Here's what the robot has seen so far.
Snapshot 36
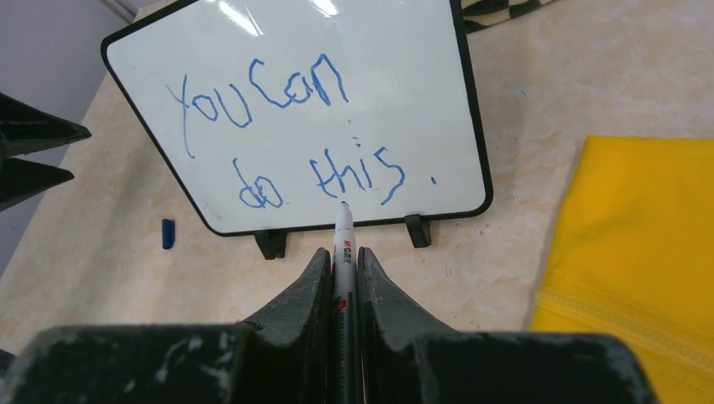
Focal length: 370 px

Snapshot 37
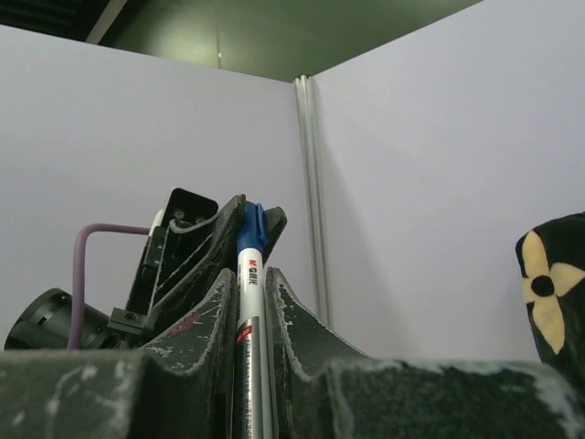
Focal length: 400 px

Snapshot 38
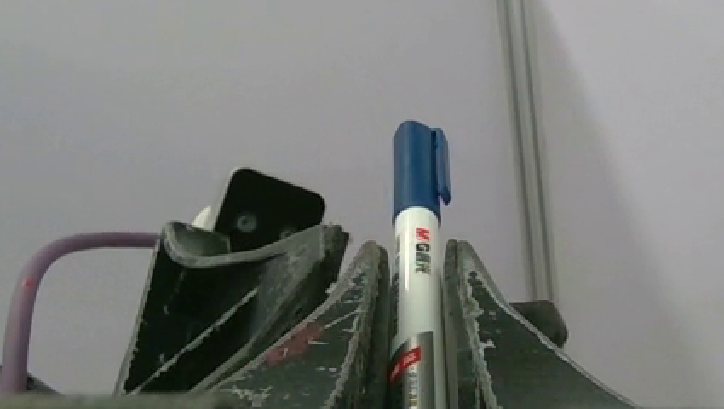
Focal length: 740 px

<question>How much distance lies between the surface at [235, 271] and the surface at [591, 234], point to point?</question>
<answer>31.1 in</answer>
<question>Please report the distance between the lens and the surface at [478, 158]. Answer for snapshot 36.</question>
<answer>9.9 in</answer>
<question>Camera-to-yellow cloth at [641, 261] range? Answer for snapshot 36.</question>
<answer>8.8 in</answer>
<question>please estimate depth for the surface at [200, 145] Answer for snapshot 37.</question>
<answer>32.9 in</answer>
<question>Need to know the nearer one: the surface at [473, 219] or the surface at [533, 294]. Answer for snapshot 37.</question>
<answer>The surface at [533, 294]</answer>
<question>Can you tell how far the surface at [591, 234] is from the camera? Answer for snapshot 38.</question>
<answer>36.0 in</answer>
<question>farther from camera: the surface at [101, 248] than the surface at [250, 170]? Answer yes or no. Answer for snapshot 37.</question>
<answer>No</answer>
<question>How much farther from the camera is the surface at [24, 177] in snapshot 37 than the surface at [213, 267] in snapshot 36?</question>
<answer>8.1 in</answer>
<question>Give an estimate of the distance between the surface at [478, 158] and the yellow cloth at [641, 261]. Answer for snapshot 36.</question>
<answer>4.6 in</answer>
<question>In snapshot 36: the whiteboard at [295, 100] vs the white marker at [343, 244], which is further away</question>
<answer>The whiteboard</answer>
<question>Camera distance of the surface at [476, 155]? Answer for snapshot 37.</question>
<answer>28.9 in</answer>
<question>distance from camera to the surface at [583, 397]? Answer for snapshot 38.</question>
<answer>2.9 in</answer>
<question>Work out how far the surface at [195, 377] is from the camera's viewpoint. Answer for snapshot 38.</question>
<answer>7.5 in</answer>
